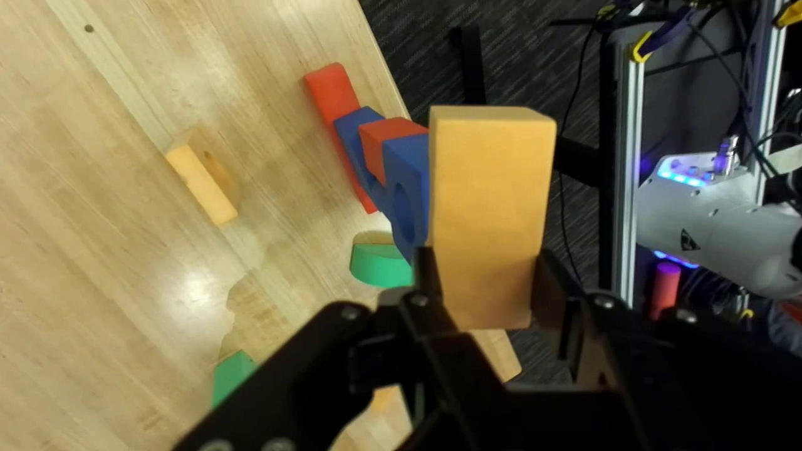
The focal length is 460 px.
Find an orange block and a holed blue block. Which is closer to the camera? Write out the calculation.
Orange block: pixel (329, 86), depth ≈ 42.8 cm
Holed blue block: pixel (405, 151), depth ≈ 27.0 cm
Compare the depths: 27.0 < 42.8
Answer: holed blue block
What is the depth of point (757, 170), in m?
0.763
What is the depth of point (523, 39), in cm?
154.5
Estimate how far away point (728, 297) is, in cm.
88.1
